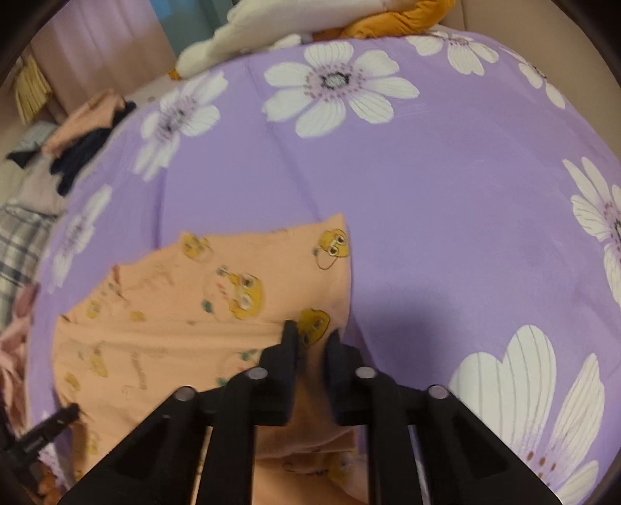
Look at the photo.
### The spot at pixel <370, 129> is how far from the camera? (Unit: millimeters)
222 millimeters

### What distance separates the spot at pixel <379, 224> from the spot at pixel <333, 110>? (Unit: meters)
0.188 meters

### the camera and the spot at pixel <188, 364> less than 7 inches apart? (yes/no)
yes

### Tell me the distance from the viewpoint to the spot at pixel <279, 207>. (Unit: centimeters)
19.2 centimeters

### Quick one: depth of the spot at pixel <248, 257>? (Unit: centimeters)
16.6 centimeters

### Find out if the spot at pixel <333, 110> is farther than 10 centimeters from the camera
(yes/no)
yes

